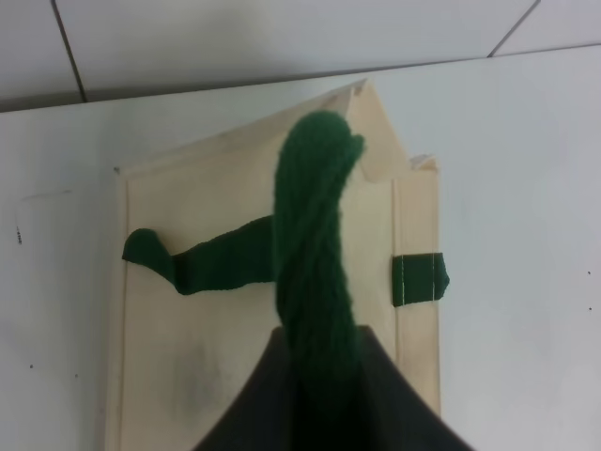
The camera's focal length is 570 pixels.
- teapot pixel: Not in the image
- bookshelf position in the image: Not in the image
